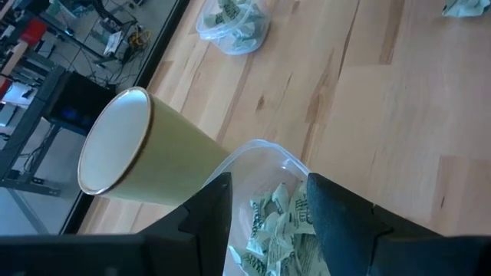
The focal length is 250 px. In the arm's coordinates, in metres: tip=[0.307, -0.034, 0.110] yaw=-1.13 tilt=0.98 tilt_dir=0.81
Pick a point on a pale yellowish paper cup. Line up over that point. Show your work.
Pale yellowish paper cup: at (138, 156)
Going straight down, the gripper lands at: (328, 229)
Error right in the image: about -0.102 m
Error up in the image: about 0.039 m
Image right, in the arm's axes = (cos(yaw), sin(yaw)) = (cos(-1.13), sin(-1.13)) = (0.427, -0.904)
Image up, in the arm's axes = (-sin(yaw), cos(yaw)) = (0.904, 0.427)
Move = error right * image right + error up * image up = -0.102 * (0.427, -0.904) + 0.039 * (0.904, 0.427) = (-0.008, 0.109) m
New position = tip + move = (0.307, -0.034) + (-0.008, 0.109) = (0.299, 0.075) m
Distance to move = sqrt((-0.008)^2 + 0.109^2) = 0.109 m
Already lined up (within 0.02 m)? 0.109 >= 0.02, so no
